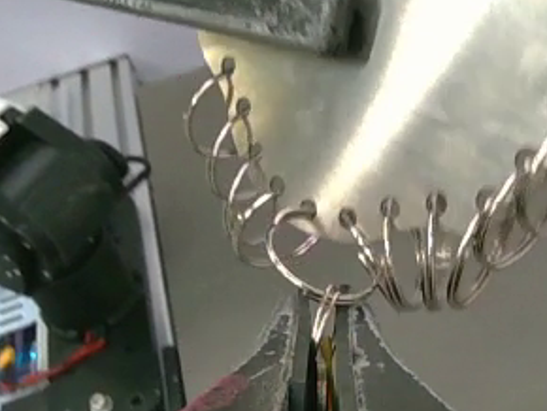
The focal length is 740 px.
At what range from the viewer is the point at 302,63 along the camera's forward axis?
5.58 inches

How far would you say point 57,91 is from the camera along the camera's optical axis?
734 millimetres

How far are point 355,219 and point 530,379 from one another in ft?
0.998

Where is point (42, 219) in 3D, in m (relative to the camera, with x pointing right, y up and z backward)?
(-0.122, -0.008, -0.406)

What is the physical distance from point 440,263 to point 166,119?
546 millimetres

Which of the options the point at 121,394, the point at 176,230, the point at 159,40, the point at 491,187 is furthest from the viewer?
the point at 159,40

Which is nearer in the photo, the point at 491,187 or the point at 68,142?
the point at 491,187

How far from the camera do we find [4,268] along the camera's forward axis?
1.391 ft

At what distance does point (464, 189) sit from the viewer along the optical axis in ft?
0.430

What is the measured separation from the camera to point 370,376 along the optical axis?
0.335ft

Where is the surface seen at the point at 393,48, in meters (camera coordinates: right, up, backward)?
(0.022, 0.029, -0.133)

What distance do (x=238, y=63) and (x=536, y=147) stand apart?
6.0cm

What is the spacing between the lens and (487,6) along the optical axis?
123 millimetres

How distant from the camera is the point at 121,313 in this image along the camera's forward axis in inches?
19.47

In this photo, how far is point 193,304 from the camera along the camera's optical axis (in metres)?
0.507

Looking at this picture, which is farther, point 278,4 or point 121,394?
point 121,394

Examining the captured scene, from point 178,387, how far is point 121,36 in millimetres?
398

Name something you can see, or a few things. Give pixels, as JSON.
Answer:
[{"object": "small wire keyring", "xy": [332, 300]}]
